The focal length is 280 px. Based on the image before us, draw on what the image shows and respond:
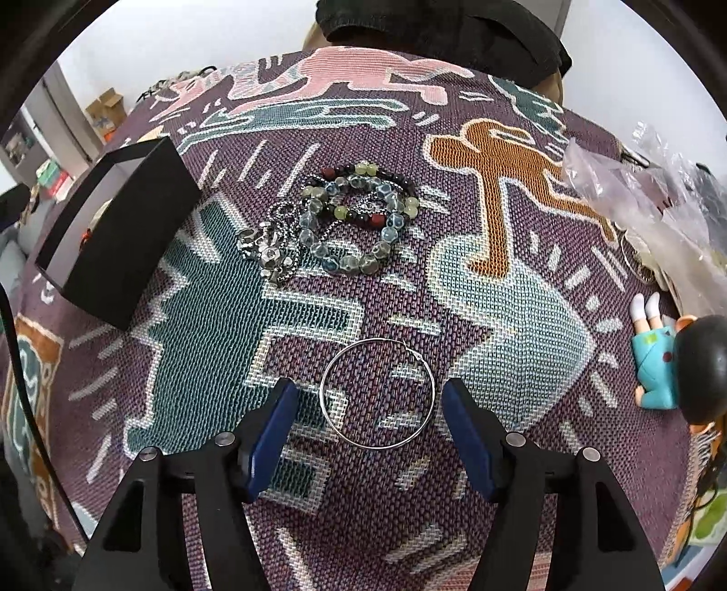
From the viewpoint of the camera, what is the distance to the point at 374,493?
4.03 inches

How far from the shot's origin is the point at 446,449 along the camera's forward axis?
11.0 centimetres

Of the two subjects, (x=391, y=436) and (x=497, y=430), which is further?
(x=391, y=436)

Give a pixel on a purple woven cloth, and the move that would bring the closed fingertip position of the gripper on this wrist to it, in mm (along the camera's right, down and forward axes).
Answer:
(372,514), offset (1, 50, -31)

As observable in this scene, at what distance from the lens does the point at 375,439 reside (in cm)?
11.2

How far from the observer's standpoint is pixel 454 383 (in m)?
0.11

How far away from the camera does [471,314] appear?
0.13 m

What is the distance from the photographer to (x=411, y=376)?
0.12m

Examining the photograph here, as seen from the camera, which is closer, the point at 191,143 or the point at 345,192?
the point at 345,192

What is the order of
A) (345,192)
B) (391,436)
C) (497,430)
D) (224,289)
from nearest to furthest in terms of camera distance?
(497,430)
(391,436)
(224,289)
(345,192)

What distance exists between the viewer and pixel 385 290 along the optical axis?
0.14m

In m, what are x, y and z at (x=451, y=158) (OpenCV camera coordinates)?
(0.062, -0.115, 0.179)

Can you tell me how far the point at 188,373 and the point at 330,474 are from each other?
88 millimetres

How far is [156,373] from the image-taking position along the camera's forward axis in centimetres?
12.0

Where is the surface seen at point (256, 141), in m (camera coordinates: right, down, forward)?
(-0.095, -0.146, 0.192)

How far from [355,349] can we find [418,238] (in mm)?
71

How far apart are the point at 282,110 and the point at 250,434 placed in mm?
275

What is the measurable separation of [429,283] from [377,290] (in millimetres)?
27
